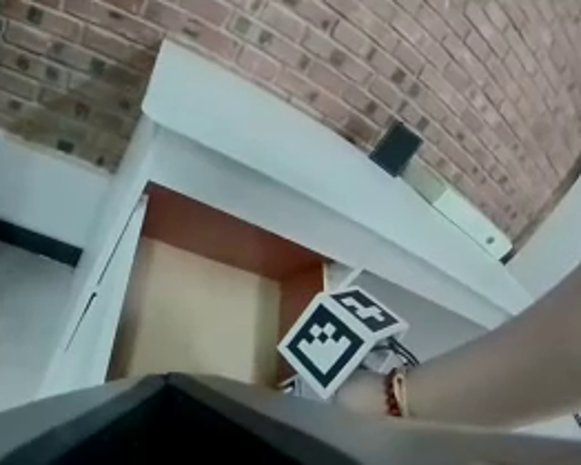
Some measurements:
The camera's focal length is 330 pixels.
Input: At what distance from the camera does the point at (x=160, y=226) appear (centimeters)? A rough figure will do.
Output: Roughly 45 centimeters from the viewpoint.
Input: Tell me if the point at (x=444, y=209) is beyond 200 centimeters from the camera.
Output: No
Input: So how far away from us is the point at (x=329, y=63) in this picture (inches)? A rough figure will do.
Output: It's about 35 inches away.
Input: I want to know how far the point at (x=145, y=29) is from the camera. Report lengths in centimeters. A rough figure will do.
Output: That's 67 centimeters.
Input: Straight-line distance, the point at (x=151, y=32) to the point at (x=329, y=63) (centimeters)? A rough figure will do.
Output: Somewhere around 47 centimeters.
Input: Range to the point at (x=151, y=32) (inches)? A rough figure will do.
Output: Its depth is about 27 inches.
